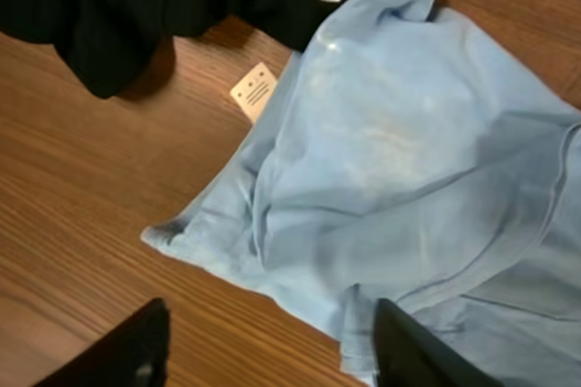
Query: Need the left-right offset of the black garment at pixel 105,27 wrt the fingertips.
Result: left by 8 centimeters
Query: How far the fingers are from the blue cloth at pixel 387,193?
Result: about 12 centimeters
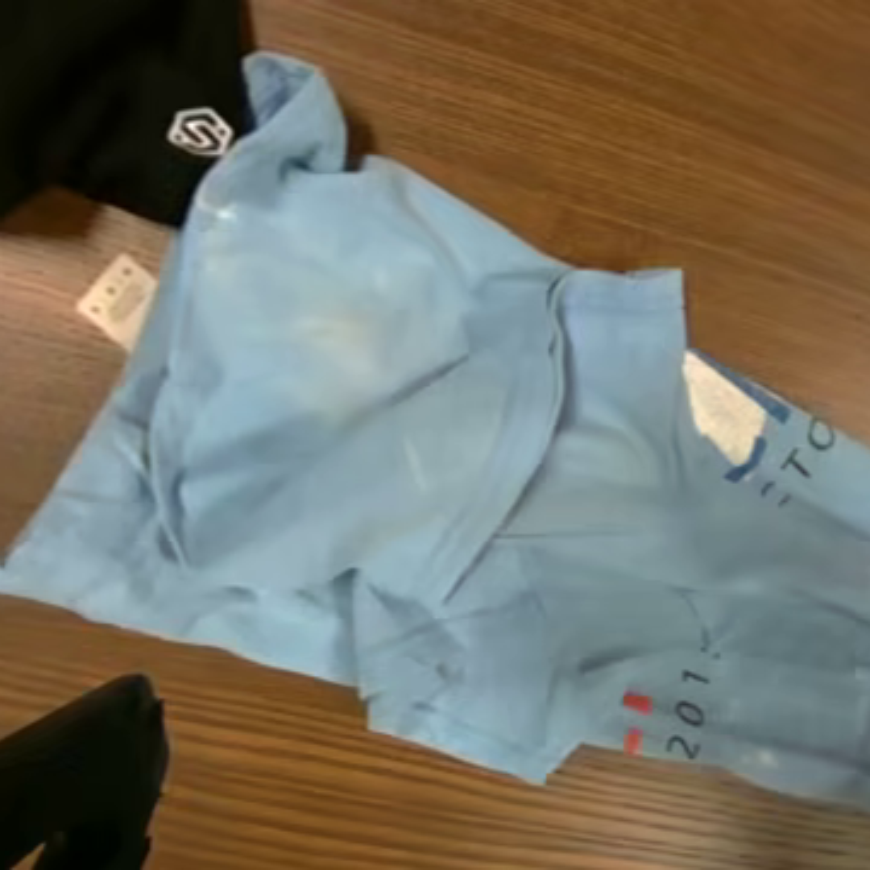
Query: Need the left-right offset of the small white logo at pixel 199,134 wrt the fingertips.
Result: left by 11 centimeters
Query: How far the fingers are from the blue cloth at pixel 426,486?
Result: about 20 centimeters
